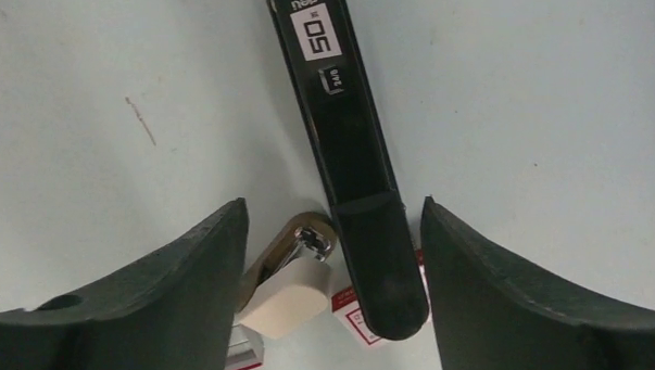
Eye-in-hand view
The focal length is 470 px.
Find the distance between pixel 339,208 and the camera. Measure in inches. Approx. 7.3 in
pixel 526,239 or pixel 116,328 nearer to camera Pixel 116,328
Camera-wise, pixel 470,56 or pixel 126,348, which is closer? Pixel 126,348
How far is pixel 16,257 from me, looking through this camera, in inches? Approx. 9.7 in
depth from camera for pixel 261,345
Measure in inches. Approx. 11.1 in
